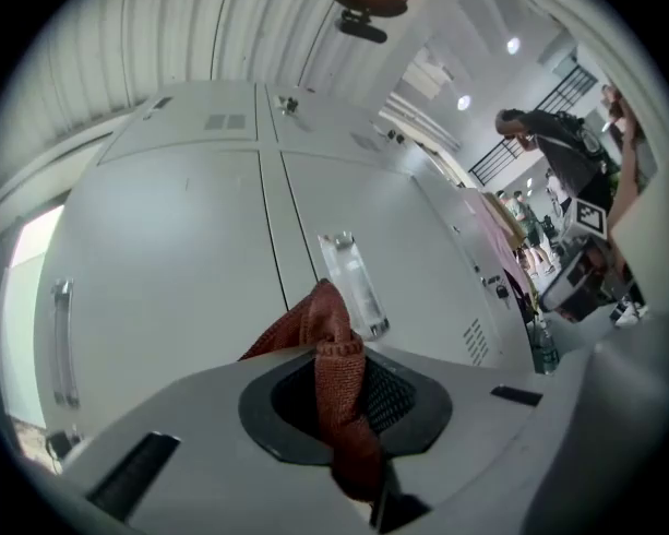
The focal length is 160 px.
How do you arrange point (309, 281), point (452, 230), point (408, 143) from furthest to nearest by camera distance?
point (408, 143), point (452, 230), point (309, 281)

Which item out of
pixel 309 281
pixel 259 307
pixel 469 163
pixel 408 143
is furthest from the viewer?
pixel 469 163

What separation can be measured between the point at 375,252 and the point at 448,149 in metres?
5.993

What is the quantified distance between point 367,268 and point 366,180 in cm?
15.7

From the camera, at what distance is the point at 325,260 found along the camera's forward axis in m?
0.154

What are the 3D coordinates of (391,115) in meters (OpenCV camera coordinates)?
(1.343, -3.615, 2.937)

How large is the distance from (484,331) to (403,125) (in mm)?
4917

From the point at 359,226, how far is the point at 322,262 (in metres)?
0.071

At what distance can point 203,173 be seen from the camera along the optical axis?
140mm

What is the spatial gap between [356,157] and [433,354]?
32.4 cm

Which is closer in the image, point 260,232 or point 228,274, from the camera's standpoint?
point 228,274

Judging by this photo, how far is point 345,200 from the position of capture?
200 millimetres

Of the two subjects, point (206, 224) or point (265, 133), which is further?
point (265, 133)

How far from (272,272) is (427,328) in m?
0.172

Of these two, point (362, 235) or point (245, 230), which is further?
point (362, 235)

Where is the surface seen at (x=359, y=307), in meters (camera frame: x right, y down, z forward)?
(0.023, 0.036, 0.146)

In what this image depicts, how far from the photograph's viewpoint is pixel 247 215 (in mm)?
142

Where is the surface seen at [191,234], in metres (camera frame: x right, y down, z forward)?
(-0.123, -0.028, 0.114)

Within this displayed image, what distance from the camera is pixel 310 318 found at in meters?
0.104

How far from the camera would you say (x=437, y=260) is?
22.4cm

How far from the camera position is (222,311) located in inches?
4.12

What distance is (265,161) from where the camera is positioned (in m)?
0.180

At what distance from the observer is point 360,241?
18.0cm
